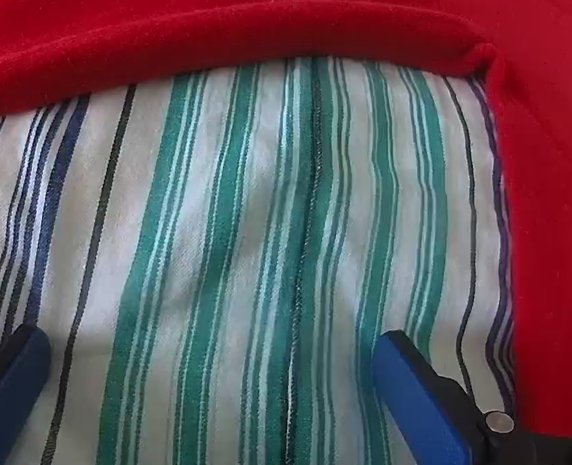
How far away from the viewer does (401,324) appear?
10.9 centimetres

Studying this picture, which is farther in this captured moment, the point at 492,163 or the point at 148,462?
the point at 492,163

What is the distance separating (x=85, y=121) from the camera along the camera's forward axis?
4.21 inches

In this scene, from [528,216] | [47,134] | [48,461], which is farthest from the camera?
[528,216]

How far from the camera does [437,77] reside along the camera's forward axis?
147 mm

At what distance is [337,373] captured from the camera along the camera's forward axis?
99 mm

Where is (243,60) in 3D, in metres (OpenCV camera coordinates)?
(-0.012, -0.054, 0.124)

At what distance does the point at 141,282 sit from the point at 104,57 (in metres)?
0.069

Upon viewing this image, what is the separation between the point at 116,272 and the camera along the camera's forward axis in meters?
0.096

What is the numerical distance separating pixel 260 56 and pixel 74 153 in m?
0.065

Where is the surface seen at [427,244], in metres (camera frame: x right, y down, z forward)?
(0.042, 0.004, 0.119)

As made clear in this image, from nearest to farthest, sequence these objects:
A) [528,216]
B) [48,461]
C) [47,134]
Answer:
1. [48,461]
2. [47,134]
3. [528,216]

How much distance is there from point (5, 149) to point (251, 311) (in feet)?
0.273

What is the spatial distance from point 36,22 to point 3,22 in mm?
14

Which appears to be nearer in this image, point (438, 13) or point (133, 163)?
point (133, 163)

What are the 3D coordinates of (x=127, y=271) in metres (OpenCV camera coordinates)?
(-0.038, 0.010, 0.096)

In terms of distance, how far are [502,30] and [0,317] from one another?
231mm

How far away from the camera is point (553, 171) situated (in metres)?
0.141

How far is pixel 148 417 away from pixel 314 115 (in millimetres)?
96

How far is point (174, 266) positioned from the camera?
100 mm

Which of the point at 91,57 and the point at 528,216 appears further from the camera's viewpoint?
the point at 528,216

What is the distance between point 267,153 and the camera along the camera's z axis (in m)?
0.116

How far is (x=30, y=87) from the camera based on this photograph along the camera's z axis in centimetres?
10.2
